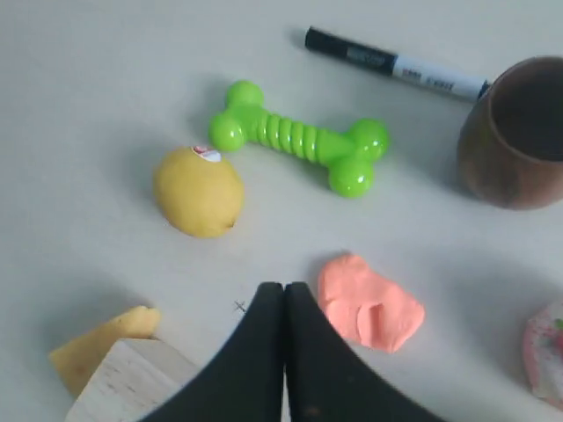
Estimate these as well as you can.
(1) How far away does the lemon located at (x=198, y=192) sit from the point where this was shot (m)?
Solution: 0.290 m
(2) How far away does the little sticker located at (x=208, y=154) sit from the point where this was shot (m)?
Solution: 0.301 m
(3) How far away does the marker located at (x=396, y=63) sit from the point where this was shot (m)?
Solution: 0.323 m
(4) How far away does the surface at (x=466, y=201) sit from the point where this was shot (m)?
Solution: 0.296 m
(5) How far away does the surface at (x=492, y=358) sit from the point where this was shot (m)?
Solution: 0.269 m
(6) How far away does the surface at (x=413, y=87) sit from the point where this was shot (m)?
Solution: 0.330 m
